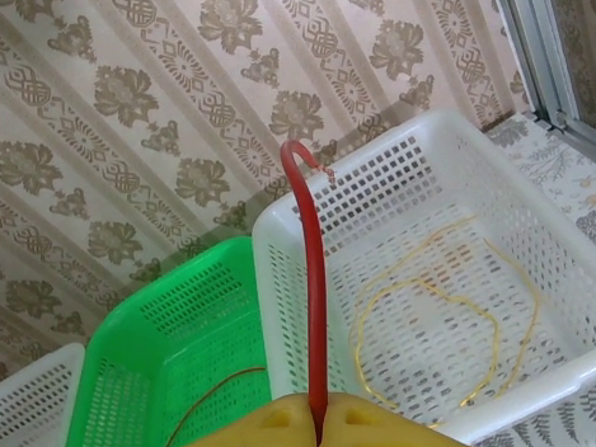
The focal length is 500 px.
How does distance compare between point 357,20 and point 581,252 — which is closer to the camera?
point 581,252

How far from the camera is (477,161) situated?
0.481 m

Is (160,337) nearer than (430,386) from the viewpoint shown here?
No

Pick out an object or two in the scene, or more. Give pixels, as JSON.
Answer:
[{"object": "red cable", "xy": [317, 272]}]

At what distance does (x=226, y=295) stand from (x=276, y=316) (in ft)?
0.622

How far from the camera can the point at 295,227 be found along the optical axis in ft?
1.959

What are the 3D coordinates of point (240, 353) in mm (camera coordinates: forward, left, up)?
(602, 69, -158)

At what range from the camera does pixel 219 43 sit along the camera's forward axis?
535 mm

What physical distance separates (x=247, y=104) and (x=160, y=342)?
0.332m

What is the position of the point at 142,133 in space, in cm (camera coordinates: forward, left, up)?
(57.2, 17.7, 10.2)

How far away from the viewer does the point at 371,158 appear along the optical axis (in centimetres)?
56.7

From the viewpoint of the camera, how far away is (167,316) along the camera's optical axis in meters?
0.651

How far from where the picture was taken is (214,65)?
21.53 inches

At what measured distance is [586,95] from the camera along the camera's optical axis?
0.581 meters

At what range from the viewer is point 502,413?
0.293m

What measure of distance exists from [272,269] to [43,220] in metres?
0.297

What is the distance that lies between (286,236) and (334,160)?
4.87 inches
